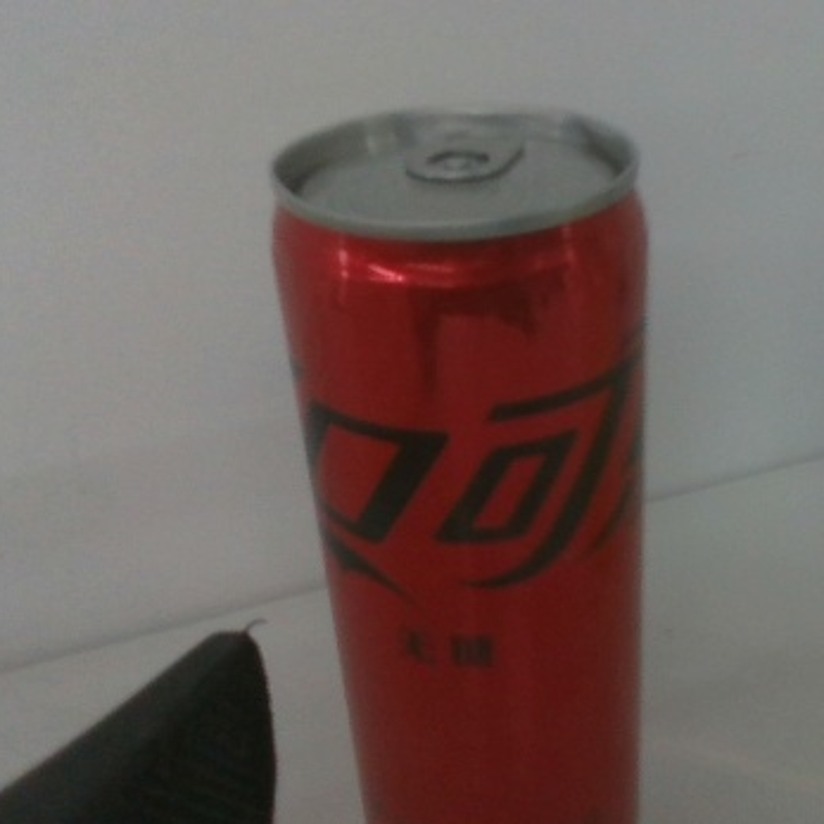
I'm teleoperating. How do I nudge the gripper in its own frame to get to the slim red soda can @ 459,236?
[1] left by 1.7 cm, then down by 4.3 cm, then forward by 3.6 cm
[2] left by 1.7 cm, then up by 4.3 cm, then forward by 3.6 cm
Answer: 2
